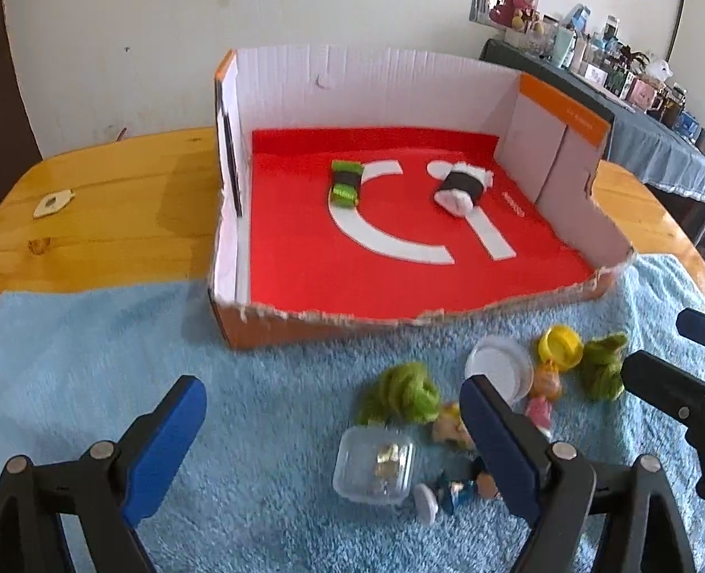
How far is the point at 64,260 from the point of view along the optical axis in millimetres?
211

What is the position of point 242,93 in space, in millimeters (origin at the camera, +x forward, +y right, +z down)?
(249, -91, -163)

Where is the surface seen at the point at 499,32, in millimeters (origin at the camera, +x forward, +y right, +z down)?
(983, 587, -975)

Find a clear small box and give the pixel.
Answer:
[375,464]

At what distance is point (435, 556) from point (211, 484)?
10.8 cm

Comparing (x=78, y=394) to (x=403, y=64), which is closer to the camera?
(x=78, y=394)

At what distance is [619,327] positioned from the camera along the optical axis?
0.659 feet

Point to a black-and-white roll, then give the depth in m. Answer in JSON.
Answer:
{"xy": [462, 185], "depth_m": 0.271}

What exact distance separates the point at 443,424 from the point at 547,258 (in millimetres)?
167

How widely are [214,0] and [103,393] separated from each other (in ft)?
3.902

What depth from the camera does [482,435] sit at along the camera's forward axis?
0.298 ft

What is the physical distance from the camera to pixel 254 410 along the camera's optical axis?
0.158 meters

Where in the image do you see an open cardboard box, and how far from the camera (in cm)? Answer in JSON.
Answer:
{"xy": [371, 79], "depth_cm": 26.9}

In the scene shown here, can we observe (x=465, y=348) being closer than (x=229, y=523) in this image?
No

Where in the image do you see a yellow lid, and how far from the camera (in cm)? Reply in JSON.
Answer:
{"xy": [562, 343], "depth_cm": 18.7}

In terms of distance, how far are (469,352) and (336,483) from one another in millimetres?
103

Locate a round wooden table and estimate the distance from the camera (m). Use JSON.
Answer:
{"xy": [118, 209], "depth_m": 0.254}

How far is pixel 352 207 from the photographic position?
26.2 centimetres

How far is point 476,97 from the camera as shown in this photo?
0.292m

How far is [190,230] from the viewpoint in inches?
9.49

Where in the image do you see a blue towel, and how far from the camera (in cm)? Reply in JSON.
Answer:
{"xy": [106, 344], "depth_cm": 16.7}

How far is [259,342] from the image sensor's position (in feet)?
0.563

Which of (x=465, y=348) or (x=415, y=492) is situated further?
(x=465, y=348)
